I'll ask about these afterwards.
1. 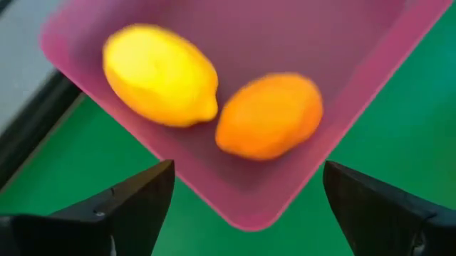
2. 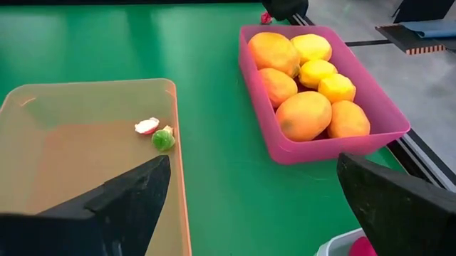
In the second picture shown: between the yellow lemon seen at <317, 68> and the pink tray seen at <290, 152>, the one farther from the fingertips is the yellow lemon.
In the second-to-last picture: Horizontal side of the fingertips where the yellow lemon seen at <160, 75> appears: left
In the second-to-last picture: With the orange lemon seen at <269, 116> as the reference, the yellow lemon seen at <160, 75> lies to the left in the picture.
